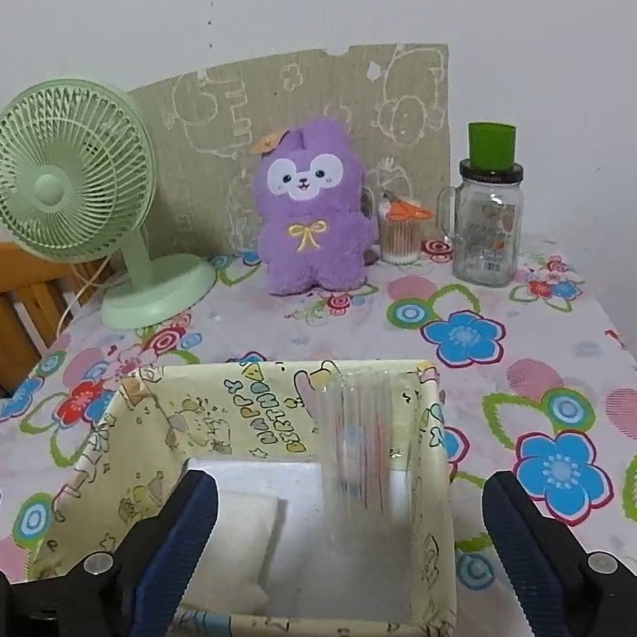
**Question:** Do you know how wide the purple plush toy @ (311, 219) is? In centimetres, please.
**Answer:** 12.2cm.

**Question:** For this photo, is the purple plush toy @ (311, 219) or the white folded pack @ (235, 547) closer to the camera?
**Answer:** The white folded pack.

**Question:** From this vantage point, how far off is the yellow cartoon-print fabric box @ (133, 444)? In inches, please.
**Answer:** 9.5in.

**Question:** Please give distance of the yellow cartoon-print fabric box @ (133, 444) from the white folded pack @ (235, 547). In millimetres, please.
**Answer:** 93mm.

